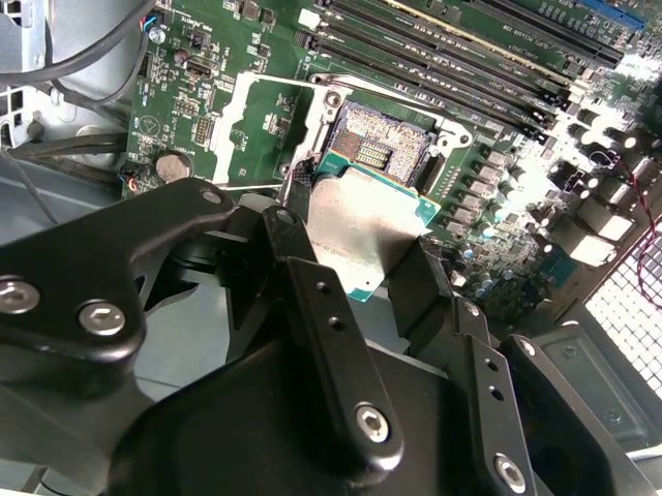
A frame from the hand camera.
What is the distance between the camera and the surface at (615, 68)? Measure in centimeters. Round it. about 22cm
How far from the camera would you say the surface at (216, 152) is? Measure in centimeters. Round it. about 25cm
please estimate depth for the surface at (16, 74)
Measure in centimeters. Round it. about 16cm
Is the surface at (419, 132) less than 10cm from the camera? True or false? false
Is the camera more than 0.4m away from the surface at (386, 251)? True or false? false
